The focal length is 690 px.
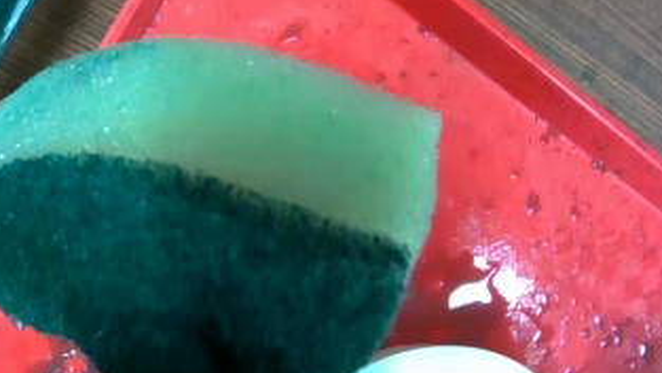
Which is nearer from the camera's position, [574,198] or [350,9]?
[350,9]

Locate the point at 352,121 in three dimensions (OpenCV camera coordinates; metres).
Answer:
(0.002, -0.007, 0.080)

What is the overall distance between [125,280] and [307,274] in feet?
0.063

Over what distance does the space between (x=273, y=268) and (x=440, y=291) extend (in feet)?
0.832

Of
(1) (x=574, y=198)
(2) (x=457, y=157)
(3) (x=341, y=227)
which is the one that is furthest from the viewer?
(1) (x=574, y=198)

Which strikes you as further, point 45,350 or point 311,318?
point 45,350

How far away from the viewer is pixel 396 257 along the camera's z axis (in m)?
0.073

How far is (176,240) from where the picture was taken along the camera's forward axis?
0.070 metres

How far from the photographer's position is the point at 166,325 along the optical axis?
74 mm

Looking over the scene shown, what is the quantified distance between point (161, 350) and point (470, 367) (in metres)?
0.266

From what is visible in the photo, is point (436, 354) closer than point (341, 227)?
No

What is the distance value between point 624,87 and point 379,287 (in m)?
0.304

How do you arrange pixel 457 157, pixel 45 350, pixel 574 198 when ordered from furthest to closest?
pixel 574 198
pixel 457 157
pixel 45 350

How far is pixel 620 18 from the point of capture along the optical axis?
334mm

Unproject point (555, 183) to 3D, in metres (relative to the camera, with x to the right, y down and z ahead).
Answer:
(0.098, -0.002, 0.332)

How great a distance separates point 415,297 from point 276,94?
244 mm

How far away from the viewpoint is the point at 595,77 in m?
0.335

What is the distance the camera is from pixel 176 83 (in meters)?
0.075

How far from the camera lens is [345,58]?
0.891ft

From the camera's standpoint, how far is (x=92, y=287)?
72 mm

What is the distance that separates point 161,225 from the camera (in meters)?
0.069

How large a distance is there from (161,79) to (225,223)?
0.019m

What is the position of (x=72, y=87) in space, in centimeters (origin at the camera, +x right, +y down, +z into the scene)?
(-3.0, -1.1, 7.7)
